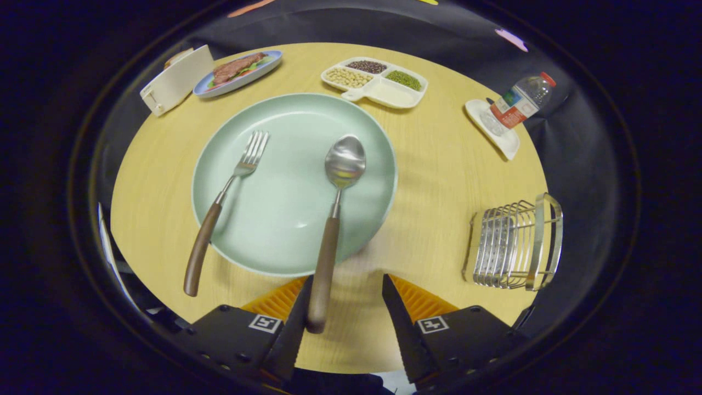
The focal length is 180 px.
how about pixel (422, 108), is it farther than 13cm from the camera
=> Yes
